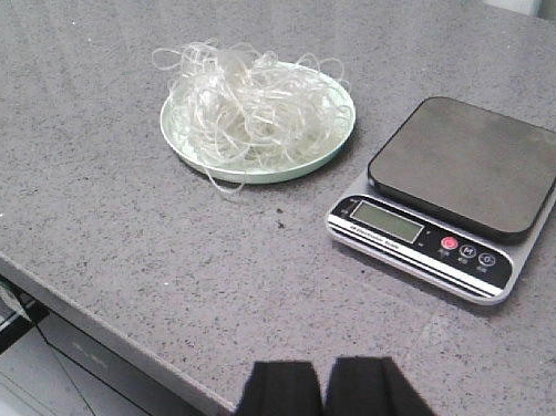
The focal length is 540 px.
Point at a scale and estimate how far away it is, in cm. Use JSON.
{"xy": [451, 205], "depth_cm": 41.5}
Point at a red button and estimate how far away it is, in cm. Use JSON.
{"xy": [449, 242], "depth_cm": 40.6}
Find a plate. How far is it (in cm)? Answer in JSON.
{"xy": [259, 176], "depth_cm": 46.3}
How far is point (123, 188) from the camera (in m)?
0.475
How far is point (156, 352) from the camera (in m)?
0.366
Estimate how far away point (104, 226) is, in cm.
44.4
